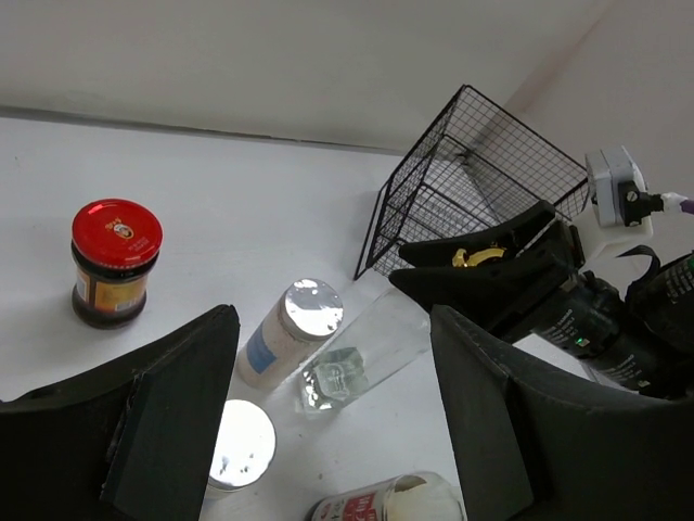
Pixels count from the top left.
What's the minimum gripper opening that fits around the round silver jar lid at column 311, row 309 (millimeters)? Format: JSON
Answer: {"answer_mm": 56}
